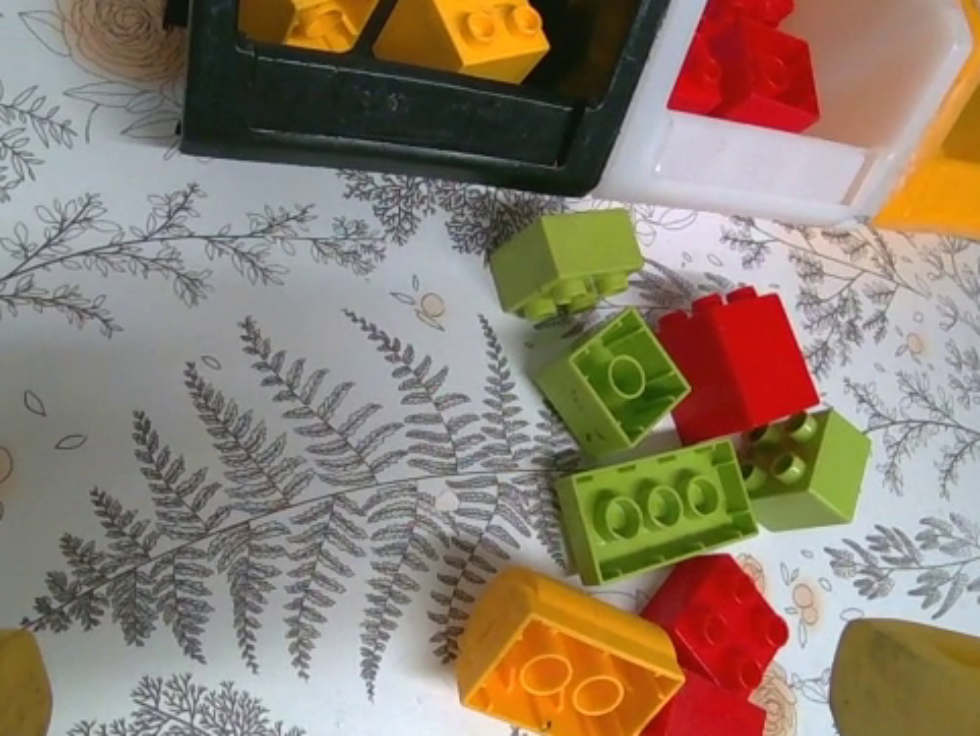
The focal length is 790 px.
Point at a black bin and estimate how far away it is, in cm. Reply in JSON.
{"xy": [379, 108], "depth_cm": 20.2}
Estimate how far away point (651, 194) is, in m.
0.244
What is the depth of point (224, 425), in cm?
20.3
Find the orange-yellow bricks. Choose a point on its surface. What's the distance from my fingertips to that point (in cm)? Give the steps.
Where the fingertips would meet: at (439, 661), depth ≈ 9.4 cm
Orange-yellow bricks: at (462, 15), depth ≈ 21.7 cm
Forward = object depth - fingertip depth = 21.7 - 9.4 = 12.3 cm
Right of the fingertips ≈ 0.9 cm
Down from the fingertips ≈ -13.2 cm
Distance = √(forward² + right² + down²) = √(12.3² + 0.9² + (-13.2)²) = 18.1 cm
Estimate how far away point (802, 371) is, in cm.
24.9
